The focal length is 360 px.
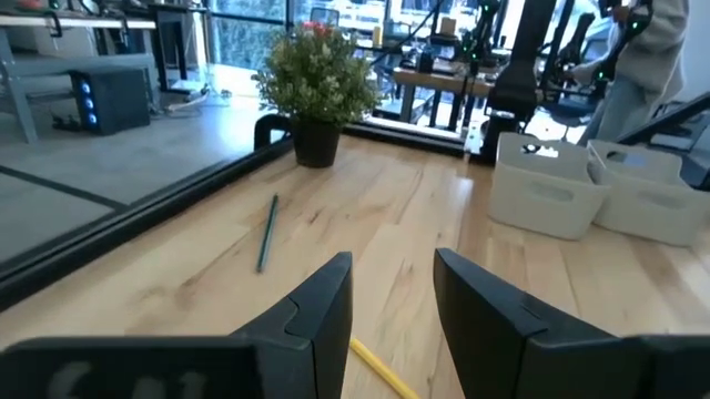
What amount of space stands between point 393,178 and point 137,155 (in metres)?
3.03

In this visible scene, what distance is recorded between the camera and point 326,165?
24.01 inches

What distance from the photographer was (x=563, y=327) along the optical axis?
60 mm

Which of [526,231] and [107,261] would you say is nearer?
[107,261]

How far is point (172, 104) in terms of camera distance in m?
4.11

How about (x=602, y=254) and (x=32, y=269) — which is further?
(x=602, y=254)

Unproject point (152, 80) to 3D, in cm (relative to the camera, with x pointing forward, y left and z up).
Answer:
(376.2, 217.5, 129.8)

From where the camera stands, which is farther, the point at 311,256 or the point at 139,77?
the point at 139,77

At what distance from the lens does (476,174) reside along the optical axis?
2.131 feet

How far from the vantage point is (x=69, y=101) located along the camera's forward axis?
11.514 feet

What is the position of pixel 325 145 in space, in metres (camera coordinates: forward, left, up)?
(0.581, 0.053, 0.093)

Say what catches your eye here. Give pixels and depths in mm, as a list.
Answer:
- yellow pencil [382, 371]: 265 mm

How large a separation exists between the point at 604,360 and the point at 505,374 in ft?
0.09

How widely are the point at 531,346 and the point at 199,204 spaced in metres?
0.46

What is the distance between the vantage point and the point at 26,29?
2929 millimetres

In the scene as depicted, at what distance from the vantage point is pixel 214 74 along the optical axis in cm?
459.7

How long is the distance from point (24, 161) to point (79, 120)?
840mm

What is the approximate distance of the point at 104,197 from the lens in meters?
2.29
